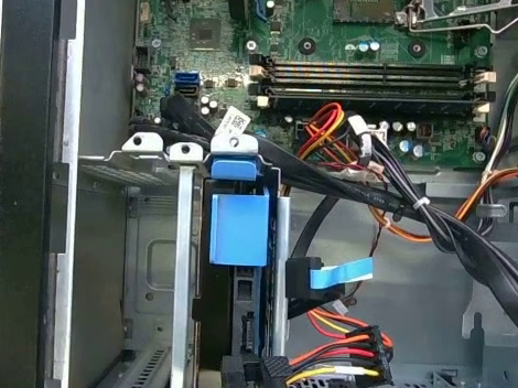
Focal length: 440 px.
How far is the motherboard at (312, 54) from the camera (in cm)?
30.4
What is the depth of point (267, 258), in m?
0.166
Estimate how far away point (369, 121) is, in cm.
29.1
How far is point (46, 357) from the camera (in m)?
0.152
